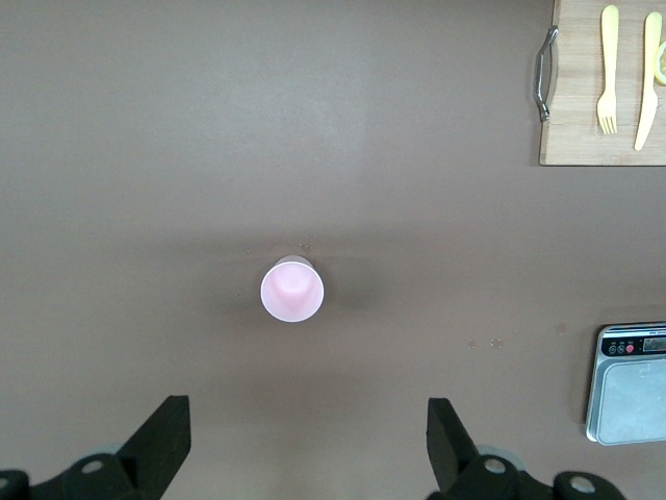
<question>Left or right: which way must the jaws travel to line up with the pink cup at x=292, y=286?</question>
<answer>Hmm, left.</answer>
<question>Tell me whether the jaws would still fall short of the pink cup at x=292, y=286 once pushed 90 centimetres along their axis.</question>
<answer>no</answer>
